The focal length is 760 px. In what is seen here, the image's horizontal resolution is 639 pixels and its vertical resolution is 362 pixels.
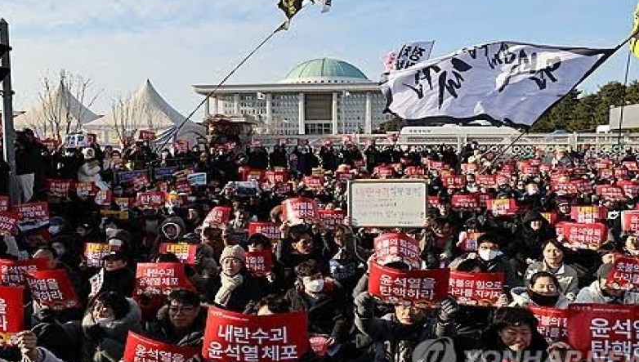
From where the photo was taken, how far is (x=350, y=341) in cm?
503

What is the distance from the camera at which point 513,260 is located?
6887 millimetres

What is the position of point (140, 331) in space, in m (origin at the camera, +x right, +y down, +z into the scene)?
(-1.09, 0.91, 4.58)

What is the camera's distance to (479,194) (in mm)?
11852

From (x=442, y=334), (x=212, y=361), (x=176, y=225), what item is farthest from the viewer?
(x=176, y=225)

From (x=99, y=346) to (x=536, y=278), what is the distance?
2.80 metres

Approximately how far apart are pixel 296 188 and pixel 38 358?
10694 millimetres

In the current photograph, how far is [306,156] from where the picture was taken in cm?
2407

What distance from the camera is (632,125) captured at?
39.3 metres

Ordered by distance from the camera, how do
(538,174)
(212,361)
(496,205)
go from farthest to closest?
1. (538,174)
2. (496,205)
3. (212,361)

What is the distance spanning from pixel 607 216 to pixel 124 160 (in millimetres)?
10649

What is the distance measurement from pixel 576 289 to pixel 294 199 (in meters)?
4.03

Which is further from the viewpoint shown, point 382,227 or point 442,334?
point 382,227

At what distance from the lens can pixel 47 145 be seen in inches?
721

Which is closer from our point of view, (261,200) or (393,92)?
(393,92)

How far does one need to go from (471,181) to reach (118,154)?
8887mm

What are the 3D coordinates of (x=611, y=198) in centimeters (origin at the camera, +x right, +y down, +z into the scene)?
(476, 28, 1238)

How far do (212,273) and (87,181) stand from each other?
6.52 metres

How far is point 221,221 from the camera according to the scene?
8.85 m

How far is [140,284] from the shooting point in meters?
5.67

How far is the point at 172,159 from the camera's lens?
19.1 metres

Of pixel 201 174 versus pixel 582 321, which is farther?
pixel 201 174

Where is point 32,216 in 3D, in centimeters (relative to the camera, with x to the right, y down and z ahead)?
(-343, 43, 901)
